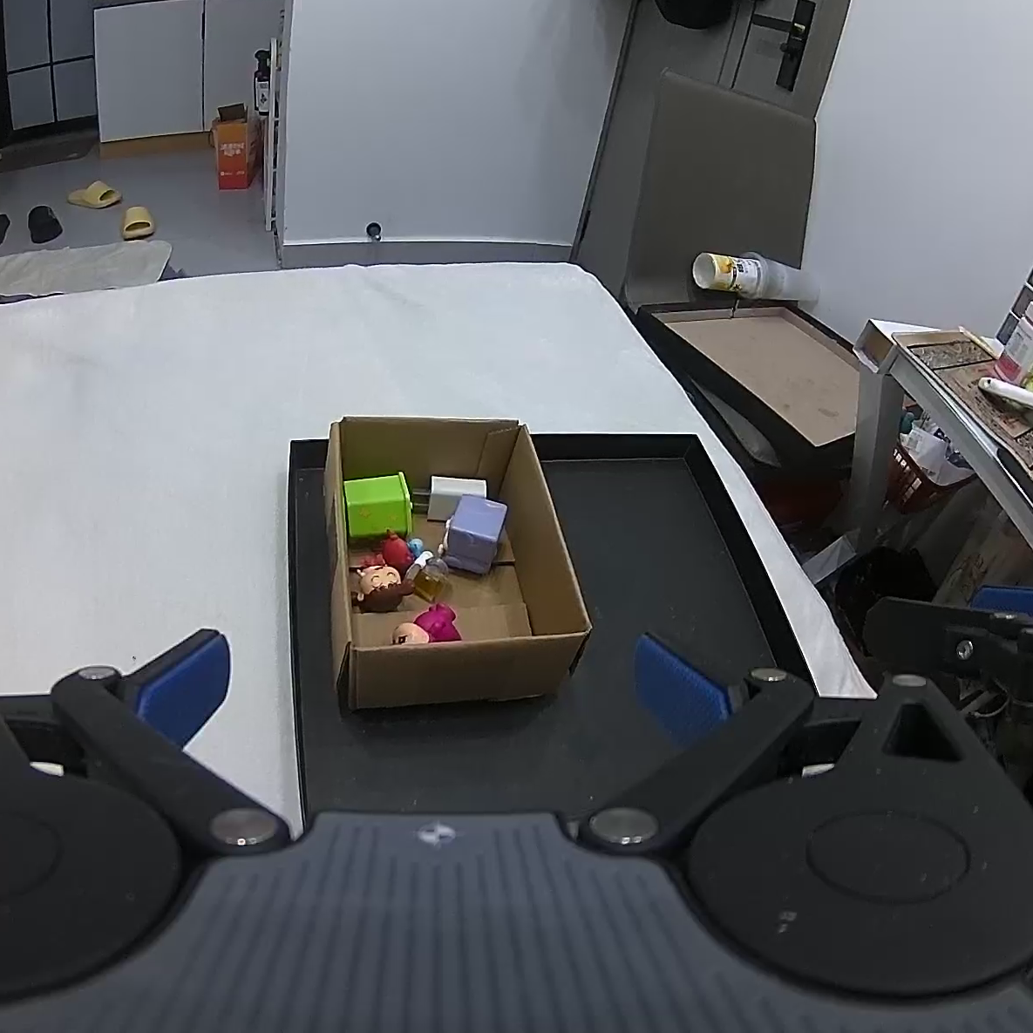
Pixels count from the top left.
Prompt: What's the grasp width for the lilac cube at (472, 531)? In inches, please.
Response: Close to 1.6 in.

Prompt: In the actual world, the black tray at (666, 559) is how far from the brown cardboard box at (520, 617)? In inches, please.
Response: About 6.5 in, straight-line.

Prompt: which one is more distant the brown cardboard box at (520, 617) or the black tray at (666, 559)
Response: The black tray is farther.

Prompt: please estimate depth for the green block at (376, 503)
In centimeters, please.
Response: That's 48.6 cm.

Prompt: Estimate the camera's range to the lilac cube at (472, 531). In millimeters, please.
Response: Roughly 483 mm.

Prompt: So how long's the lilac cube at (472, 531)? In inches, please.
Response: Maybe 2.3 in.

